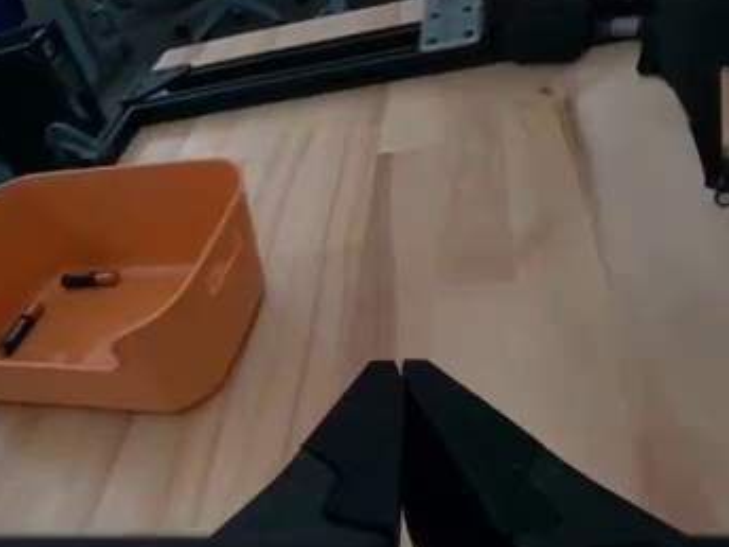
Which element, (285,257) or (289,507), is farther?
(285,257)

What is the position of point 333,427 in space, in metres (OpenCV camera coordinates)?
(-0.004, 0.018, 0.080)

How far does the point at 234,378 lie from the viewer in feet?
1.24

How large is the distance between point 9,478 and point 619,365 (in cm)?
32.1

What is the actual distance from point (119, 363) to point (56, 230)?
19.8 cm

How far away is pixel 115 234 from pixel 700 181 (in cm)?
37.7

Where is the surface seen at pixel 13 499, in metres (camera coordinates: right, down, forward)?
(-0.184, 0.118, 0.348)

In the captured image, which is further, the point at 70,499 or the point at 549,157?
the point at 549,157

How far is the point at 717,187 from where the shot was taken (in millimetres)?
340

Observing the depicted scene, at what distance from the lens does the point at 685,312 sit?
343 mm

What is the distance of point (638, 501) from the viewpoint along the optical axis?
0.28 m

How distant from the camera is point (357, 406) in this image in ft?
0.28

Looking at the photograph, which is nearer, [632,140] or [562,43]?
[632,140]

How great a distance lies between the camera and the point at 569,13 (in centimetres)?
54.0

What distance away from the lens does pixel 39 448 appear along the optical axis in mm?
372

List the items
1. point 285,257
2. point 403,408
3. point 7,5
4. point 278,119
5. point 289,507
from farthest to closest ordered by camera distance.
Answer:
point 7,5, point 278,119, point 285,257, point 403,408, point 289,507

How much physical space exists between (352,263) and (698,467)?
0.725 ft

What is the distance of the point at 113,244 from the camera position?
475 millimetres

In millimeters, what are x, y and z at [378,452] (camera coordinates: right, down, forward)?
(1, 19, 74)

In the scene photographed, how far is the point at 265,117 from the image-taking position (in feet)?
2.00

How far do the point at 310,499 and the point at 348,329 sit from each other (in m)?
0.32

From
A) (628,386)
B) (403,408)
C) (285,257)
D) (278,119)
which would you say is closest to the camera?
(403,408)

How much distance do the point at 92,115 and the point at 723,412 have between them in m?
2.48
